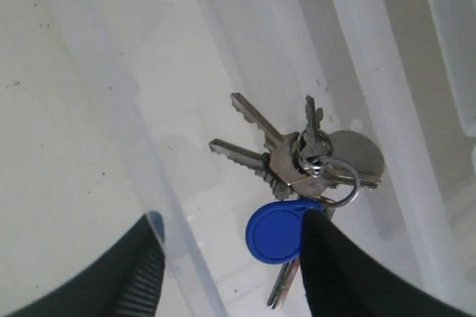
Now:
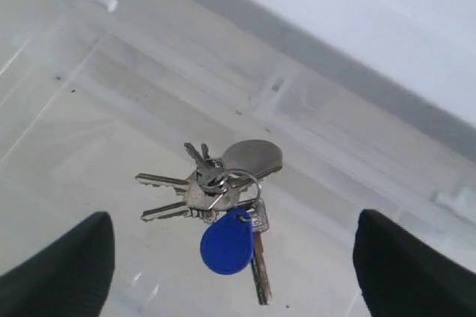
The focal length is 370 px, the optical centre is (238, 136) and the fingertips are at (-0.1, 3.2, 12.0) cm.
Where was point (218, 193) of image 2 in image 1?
[308, 174]
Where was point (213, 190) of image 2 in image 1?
[308, 168]
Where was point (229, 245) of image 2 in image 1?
[282, 235]
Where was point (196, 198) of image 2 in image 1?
[284, 164]
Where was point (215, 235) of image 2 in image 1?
[275, 216]
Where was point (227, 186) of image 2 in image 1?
[321, 172]
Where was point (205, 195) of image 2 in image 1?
[293, 167]
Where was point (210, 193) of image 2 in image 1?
[301, 170]
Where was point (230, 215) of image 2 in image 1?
[303, 204]
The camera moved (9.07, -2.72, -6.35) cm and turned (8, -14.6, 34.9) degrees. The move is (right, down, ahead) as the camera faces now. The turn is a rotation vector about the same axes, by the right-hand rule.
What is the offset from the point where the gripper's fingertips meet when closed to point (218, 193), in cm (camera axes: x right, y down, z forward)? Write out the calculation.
Match in image 1: (308, 174)
Lens distortion: small
With the camera's turn undone = (308, 174) rotated by (-8, 14.6, -34.9) degrees = (436, 148)
Shift in x = 436 − 218 = 218 px
Pixels from centre = 436 − 238 = 198 px
Depth = (focal length × move right − pixels from centre × move ahead) ÷ shift = (370 × 9.07 − 198 × (-6.35)) ÷ 218 = (3355.9 − (-1257.3)) ÷ 218 = 4613.2 ÷ 218 = 21.2 cm
Right of the camera = (x − centre x) × depth ÷ focal length = (218 − 238) × 21.2 ÷ 370 = -1.1 cm
Down from the camera = (y − centre y) × depth ÷ focal length = (193 − 136) × 21.2 ÷ 370 = 3.3 cm
Offset = (right, down, depth) − fingertips = (-1.1, 3.3, 21.2) − (-0.1, 3.2, 12.0) = (-1.0, 0.1, 9.2) cm
Is that point where the fingertips would close? no
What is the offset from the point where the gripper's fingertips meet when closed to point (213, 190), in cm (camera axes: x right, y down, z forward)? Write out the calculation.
Match in image 1: (308, 168)
Lens distortion: small
With the camera's turn undone = (308, 168) rotated by (-8, 14.6, -34.9) degrees = (432, 142)
Shift in x = 432 − 213 = 219 px
Pixels from centre = 432 − 238 = 194 px
Depth = (focal length × move right − pixels from centre × move ahead) ÷ shift = (370 × 9.07 − 194 × (-6.35)) ÷ 219 = (3355.9 − (-1231.9)) ÷ 219 = 4587.8 ÷ 219 = 20.9 cm
Right of the camera = (x − centre x) × depth ÷ focal length = (213 − 238) × 20.9 ÷ 370 = -1.4 cm
Down from the camera = (y − centre y) × depth ÷ focal length = (190 − 136) × 20.9 ÷ 370 = 3.1 cm
Offset = (right, down, depth) − fingertips = (-1.4, 3.1, 20.9) − (-0.1, 3.2, 12.0) = (-1.3, -0.1, 8.9) cm
Is that point where the fingertips would close? no
